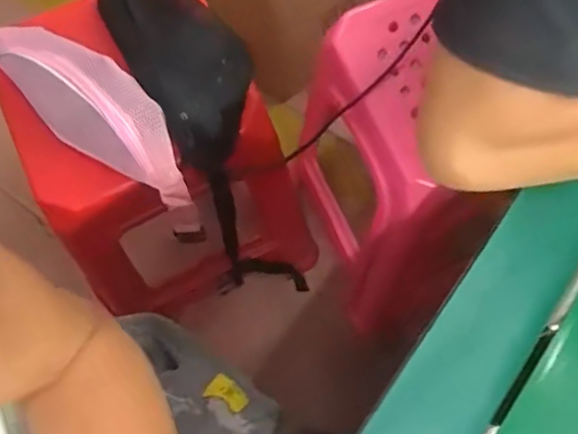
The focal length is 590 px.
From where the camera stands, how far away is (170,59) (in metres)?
0.72

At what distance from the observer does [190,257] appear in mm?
940

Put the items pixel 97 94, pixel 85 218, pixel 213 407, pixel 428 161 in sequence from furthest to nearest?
pixel 85 218, pixel 97 94, pixel 213 407, pixel 428 161

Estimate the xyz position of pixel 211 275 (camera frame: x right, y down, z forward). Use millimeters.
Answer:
(-127, 96, 956)

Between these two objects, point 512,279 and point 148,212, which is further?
point 148,212

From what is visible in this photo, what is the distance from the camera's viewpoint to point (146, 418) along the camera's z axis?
13.13 inches

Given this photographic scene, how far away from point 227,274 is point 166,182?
35.2 cm

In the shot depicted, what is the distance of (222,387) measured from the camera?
536 mm

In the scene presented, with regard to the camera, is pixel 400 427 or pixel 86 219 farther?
pixel 86 219

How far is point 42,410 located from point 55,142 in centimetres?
41.9

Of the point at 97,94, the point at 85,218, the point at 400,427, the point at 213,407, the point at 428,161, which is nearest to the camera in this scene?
the point at 400,427

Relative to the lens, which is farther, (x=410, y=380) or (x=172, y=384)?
(x=172, y=384)

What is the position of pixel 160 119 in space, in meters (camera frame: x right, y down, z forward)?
(-0.141, -0.107, 0.642)

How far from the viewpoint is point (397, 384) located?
1.041 feet

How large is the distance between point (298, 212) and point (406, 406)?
0.84 metres

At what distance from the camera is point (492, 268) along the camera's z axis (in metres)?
0.33

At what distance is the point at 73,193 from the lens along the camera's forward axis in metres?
0.69

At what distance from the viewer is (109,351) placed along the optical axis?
1.196 ft

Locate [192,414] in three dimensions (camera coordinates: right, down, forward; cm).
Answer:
(-8.1, 16.6, 49.3)

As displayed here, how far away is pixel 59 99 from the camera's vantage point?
672 millimetres

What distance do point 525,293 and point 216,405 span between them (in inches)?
11.48

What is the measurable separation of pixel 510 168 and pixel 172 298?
72.6cm

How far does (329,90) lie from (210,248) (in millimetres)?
319
